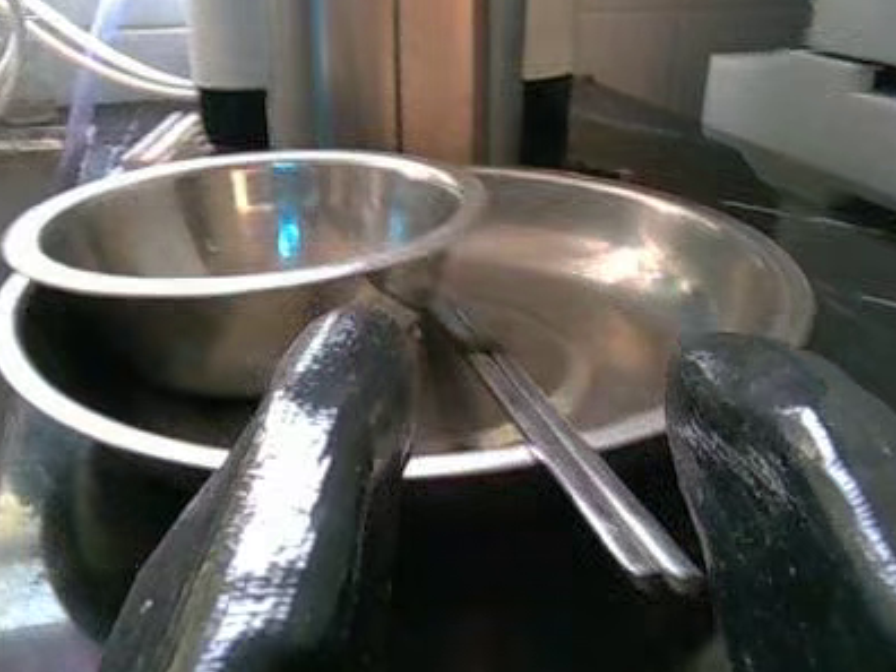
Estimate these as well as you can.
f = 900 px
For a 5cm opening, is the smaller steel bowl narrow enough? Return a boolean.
False
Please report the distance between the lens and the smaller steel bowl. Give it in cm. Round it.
26cm
